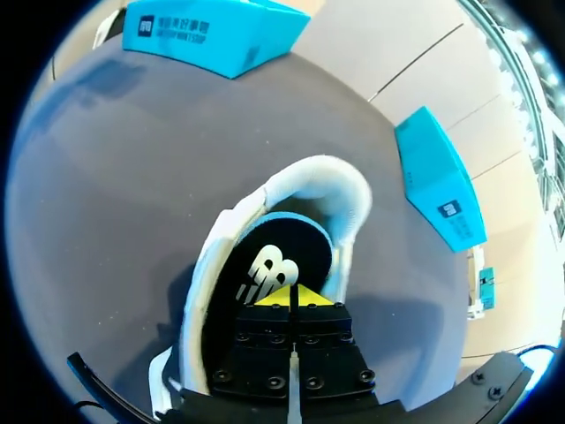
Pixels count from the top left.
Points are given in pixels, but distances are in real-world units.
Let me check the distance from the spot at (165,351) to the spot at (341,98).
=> 54.0 centimetres
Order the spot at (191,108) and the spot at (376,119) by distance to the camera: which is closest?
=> the spot at (191,108)
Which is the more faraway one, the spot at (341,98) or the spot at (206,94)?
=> the spot at (341,98)
